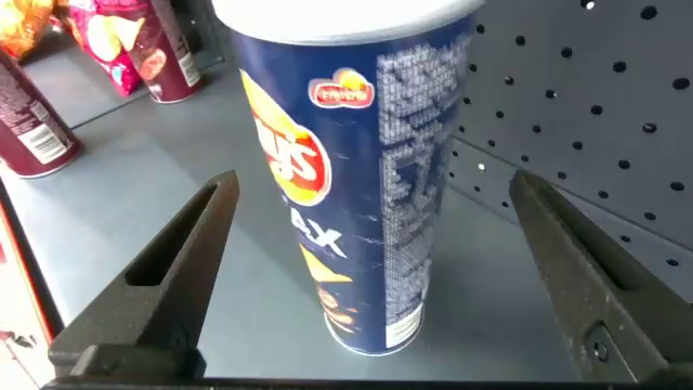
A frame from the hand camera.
[request] What's the depth to the point at <563, 365>, in mm? Number only.
[reply] 217
[request] Distance between the blue can at <347, 185> and the point at <387, 63> please
[mm] Number only.
[reply] 39
[request] Tell me the distance from the viewpoint to the point at <67, 72>. [mm] Number only.
[reply] 521
[request] Estimate the distance from the camera to the point at <279, 221>. [mm] Number only.
[reply] 304
[request] the blue can at <347, 185> further than 51 millimetres from cam
[reply] Yes
